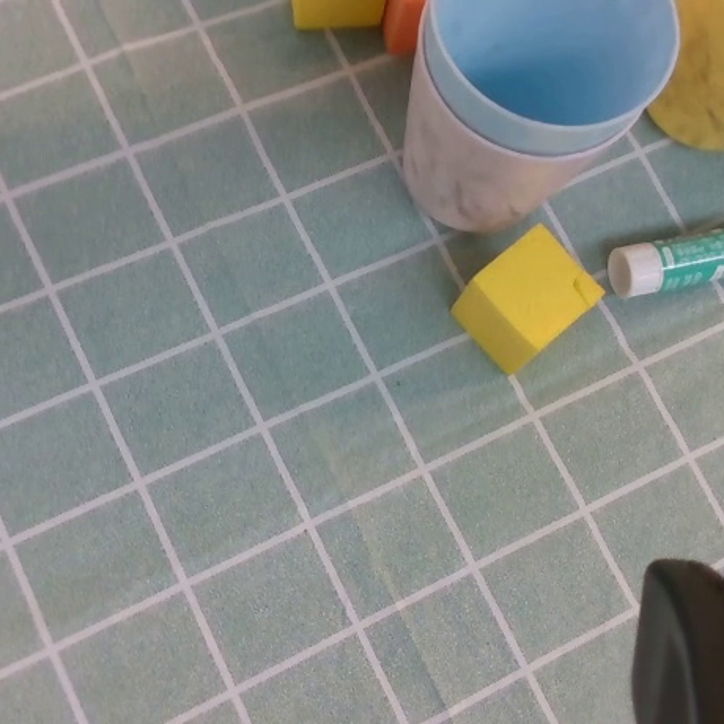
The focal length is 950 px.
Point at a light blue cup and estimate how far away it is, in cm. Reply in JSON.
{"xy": [546, 77], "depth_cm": 34.5}
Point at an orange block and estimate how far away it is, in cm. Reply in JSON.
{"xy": [395, 32], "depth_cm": 37.8}
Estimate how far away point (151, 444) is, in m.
0.34
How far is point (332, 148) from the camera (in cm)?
37.9
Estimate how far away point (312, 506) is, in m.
0.34
